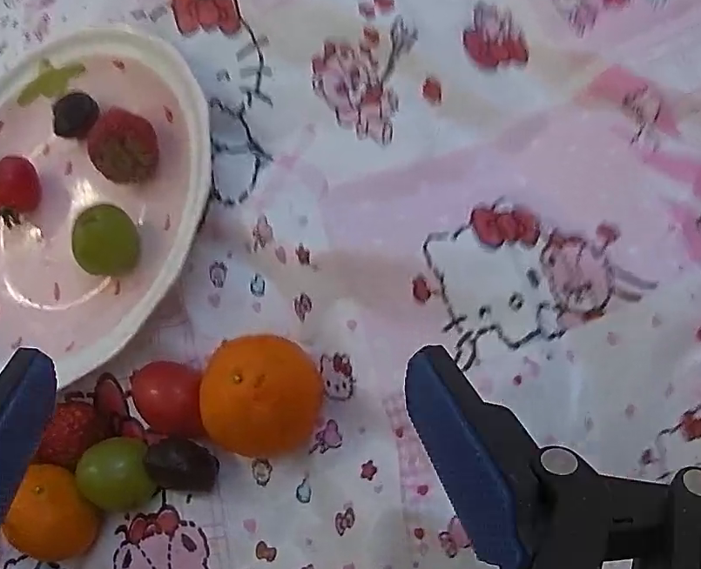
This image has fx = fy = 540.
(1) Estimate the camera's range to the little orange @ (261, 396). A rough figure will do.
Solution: 17 cm.
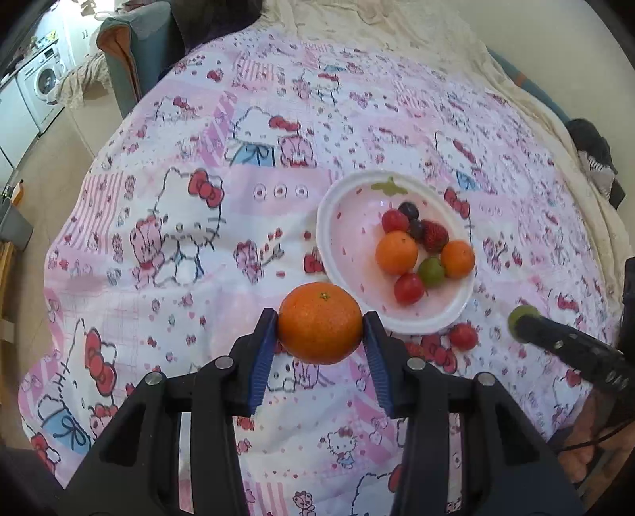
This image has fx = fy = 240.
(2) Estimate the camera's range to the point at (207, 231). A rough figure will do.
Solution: 22 cm.
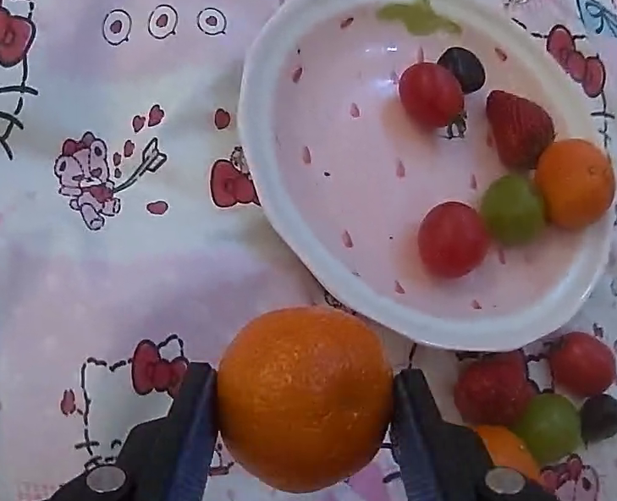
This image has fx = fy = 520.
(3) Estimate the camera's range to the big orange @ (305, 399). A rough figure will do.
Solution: 10 cm.
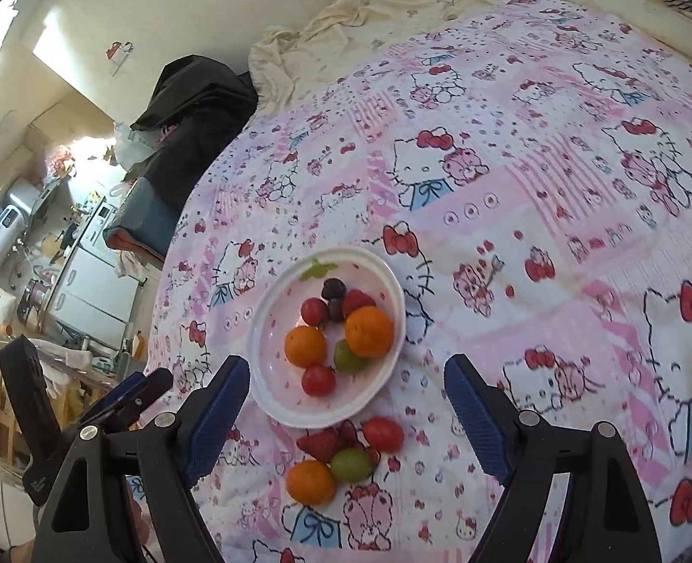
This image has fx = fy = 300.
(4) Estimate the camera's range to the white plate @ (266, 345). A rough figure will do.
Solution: 35 cm.
